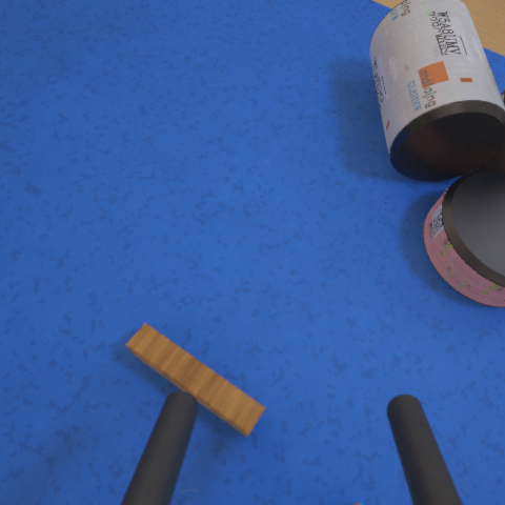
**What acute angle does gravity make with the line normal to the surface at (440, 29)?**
approximately 14°

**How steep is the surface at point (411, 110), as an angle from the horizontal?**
approximately 58°

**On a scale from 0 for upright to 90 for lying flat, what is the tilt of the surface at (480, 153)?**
approximately 0°

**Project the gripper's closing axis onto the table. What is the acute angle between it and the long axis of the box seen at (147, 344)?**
approximately 32°

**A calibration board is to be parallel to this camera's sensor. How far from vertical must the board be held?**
approximately 63°

